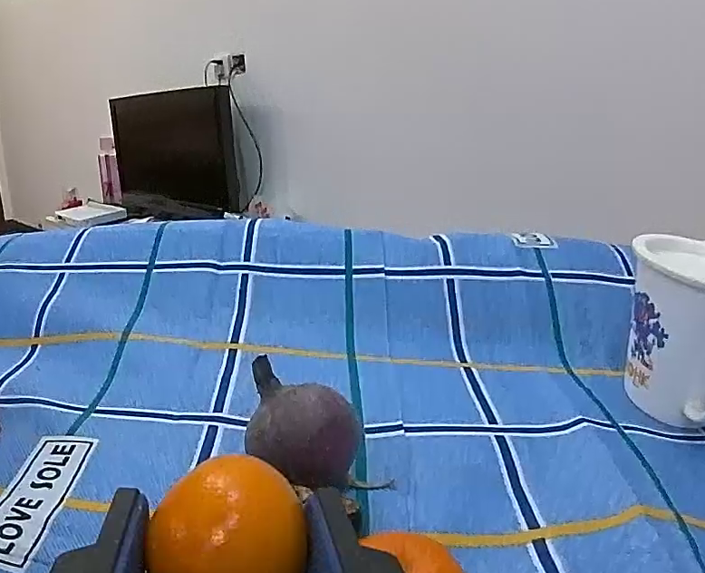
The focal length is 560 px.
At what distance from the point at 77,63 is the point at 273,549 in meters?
3.13

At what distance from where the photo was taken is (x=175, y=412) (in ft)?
0.96

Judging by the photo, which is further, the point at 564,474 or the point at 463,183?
the point at 463,183

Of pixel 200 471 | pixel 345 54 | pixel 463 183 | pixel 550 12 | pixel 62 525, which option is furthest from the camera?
pixel 345 54

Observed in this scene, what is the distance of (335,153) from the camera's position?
1.68 meters

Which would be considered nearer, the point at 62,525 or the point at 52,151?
the point at 62,525

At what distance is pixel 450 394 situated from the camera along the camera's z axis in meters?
0.33

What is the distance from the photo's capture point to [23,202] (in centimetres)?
364.8

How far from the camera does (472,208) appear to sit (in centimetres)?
143.9

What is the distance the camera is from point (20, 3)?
9.510ft

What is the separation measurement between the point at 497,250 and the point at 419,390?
0.15 metres

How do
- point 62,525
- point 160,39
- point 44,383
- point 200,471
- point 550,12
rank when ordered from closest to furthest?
point 200,471
point 62,525
point 44,383
point 550,12
point 160,39

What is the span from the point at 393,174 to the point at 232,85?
0.73m

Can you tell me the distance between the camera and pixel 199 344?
0.36 m

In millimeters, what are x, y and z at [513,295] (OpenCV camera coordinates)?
(119, 4, 400)

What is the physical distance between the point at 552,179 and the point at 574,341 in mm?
993

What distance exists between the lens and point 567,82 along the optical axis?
118.0 cm

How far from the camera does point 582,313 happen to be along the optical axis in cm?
39.4

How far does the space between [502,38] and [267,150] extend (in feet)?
3.02

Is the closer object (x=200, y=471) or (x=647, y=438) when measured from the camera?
(x=200, y=471)

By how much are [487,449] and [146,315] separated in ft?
0.83

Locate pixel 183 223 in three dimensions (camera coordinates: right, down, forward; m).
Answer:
(-0.140, -0.055, 0.453)

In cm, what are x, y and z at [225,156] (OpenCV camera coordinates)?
(-41.2, -44.5, 181.2)
